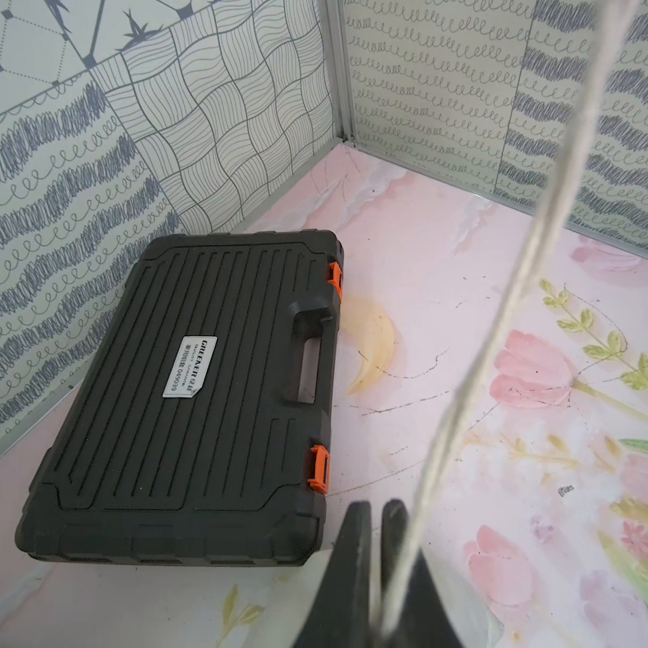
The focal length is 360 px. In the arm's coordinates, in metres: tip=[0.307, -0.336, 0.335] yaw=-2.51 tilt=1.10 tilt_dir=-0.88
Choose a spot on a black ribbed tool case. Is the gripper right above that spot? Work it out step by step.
Black ribbed tool case: pixel (183, 473)
Spot straight below the gripper: (411, 578)
Gap right in the image ≈ -0.206 m
Gap up in the image ≈ 0.074 m
Image right, in the arm's axes = (cos(yaw), sin(yaw)) = (cos(-2.51), sin(-2.51)) = (-0.807, -0.590)
Image up, in the arm's axes = (-sin(yaw), cos(yaw)) = (0.590, -0.807)
Move = gap right × image right + gap up × image up = -0.206 × (-0.807, -0.590) + 0.074 × (0.590, -0.807) = (0.210, 0.062) m
Target = tip + move = (0.307, -0.336) + (0.210, 0.062) = (0.517, -0.274) m
Length of the move = √(0.210² + 0.062²) = 0.219 m
Lined up (within 0.02 m)? 0.219 ≥ 0.02, so no
